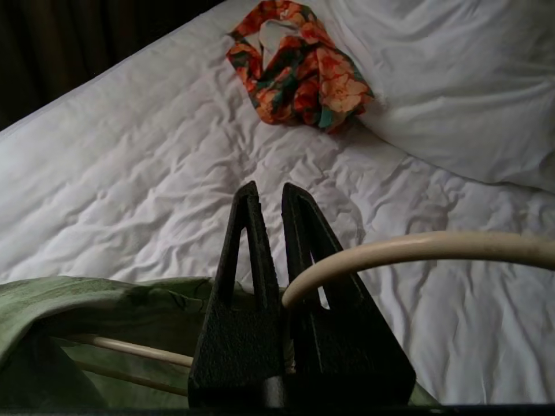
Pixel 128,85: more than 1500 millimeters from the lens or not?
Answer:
No.
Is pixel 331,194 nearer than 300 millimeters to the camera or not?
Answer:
No.
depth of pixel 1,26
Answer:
About 1326 millimeters from the camera.
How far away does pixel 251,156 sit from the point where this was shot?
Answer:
Roughly 762 millimeters from the viewpoint.
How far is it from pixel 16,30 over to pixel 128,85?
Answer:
Straight line: 968 millimeters.
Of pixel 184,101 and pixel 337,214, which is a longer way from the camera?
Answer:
I'd go with pixel 184,101.
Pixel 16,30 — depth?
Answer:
I'd estimate 1360 millimeters.
